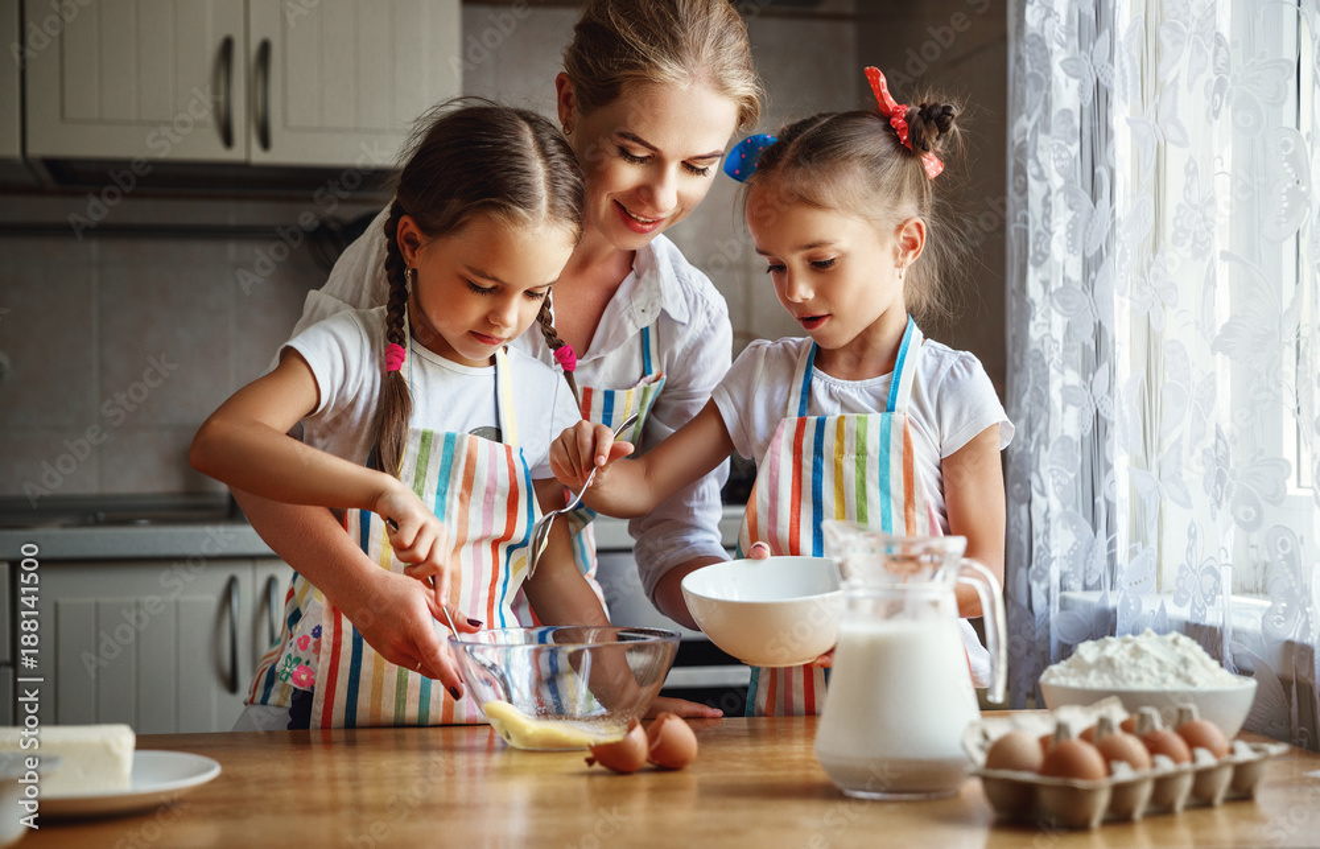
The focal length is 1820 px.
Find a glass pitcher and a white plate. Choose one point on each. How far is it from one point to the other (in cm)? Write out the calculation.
Glass pitcher: pixel (903, 663), depth: about 157.0 cm
White plate: pixel (143, 786), depth: about 155.6 cm
Gap across the image: about 66.0 cm
Depth gap = 157.0 - 155.6 = 1.4 cm
Total distance = sqrt(gap across the image^2 + depth gap^2) = sqrt(66.0^2 + 1.4^2) = 66.0 cm
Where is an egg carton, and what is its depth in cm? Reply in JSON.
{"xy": [1113, 787], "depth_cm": 149.3}
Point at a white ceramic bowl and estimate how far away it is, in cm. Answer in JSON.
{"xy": [1167, 701], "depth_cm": 164.8}
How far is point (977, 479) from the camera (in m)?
2.15
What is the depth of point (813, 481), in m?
2.20
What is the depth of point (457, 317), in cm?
209.9
